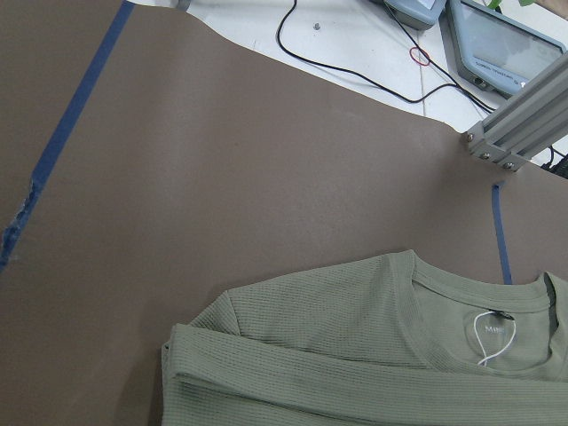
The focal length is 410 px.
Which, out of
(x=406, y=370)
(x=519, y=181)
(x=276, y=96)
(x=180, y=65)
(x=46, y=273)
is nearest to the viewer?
(x=46, y=273)

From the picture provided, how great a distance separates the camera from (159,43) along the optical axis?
35.9 centimetres

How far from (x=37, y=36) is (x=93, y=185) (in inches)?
5.38

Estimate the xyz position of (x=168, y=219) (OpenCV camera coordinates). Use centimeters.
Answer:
(-8.1, 0.3, 28.9)

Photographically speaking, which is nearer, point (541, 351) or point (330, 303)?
point (330, 303)

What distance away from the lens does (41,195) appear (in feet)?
0.867

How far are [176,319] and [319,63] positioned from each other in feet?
1.499

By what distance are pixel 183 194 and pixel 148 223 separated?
0.034 m

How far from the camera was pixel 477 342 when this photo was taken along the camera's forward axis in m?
0.341

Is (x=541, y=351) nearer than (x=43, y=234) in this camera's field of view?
No

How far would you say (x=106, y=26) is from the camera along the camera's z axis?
346 millimetres

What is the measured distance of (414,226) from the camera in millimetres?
374

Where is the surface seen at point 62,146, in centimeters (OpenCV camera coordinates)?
(-15.3, -4.7, 28.4)

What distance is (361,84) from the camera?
0.612 m

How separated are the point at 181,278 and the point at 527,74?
769mm

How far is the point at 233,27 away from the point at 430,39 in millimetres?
384

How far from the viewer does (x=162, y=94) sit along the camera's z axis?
1.101 feet

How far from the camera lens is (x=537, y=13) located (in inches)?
38.77

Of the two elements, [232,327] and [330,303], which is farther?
[330,303]

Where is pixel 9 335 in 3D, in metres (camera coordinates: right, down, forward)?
(-0.150, 0.065, 0.224)

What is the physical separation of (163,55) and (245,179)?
5.26 inches

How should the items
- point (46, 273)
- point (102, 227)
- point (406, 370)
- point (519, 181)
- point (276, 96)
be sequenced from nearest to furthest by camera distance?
point (46, 273) → point (102, 227) → point (406, 370) → point (276, 96) → point (519, 181)

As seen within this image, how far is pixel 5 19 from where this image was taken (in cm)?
31.3
